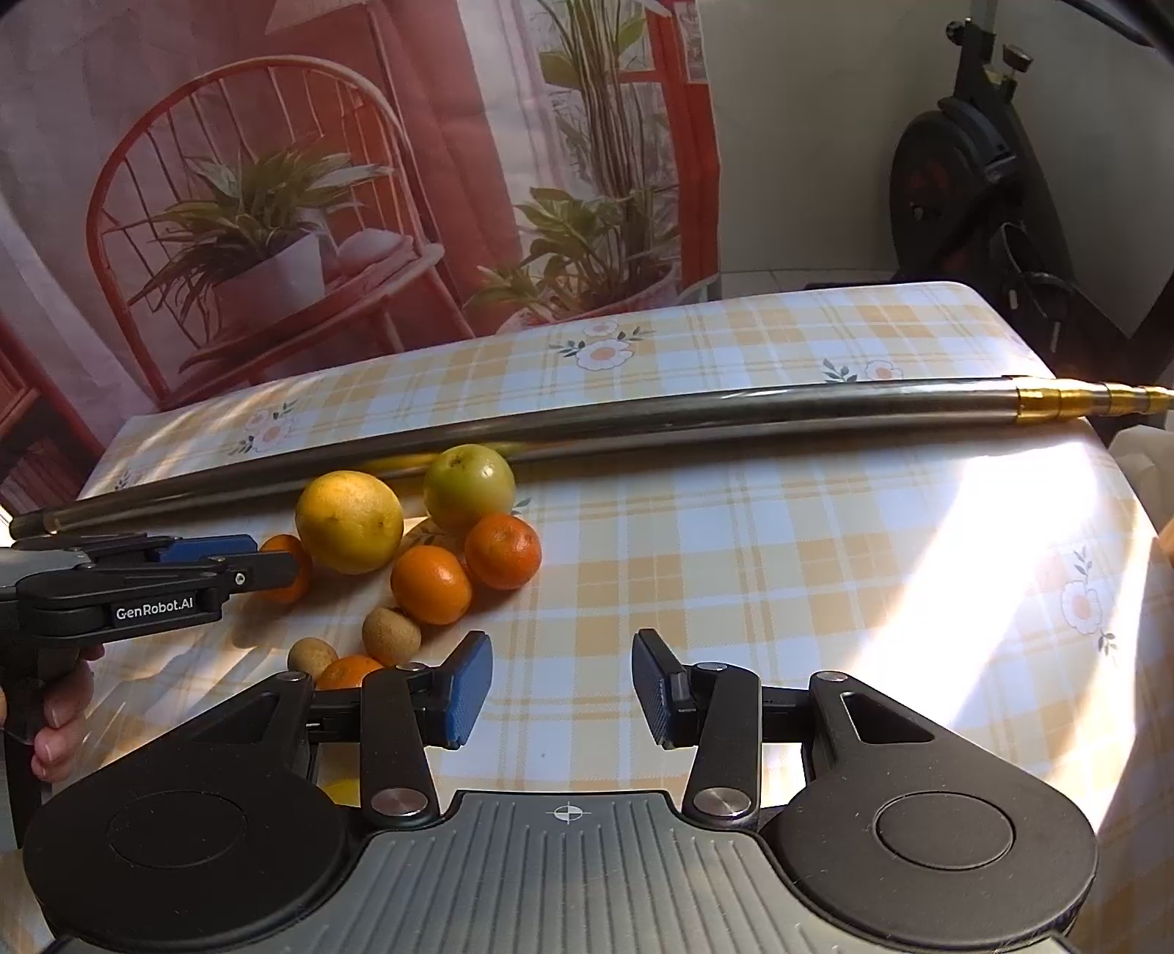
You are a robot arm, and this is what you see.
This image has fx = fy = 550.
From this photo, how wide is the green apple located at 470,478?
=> Probably around 4.7 cm.
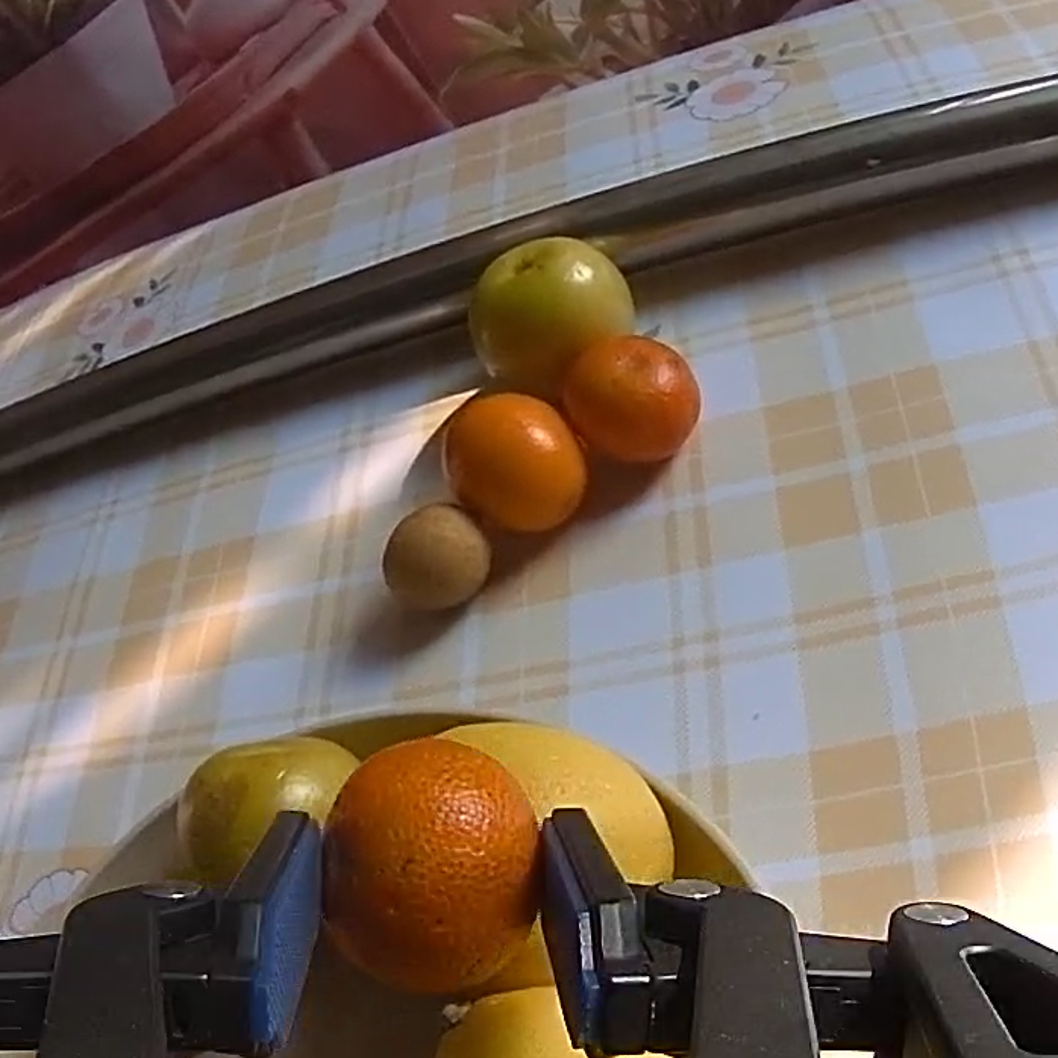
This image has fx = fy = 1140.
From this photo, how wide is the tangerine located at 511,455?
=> Probably around 3.6 cm.
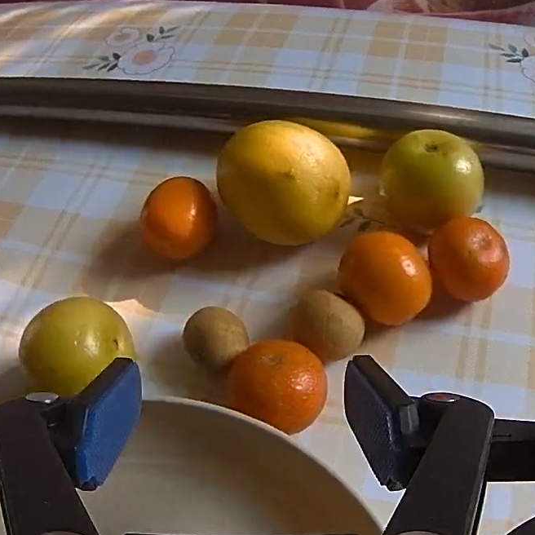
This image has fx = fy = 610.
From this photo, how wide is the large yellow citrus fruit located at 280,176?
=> Probably around 5.8 cm.
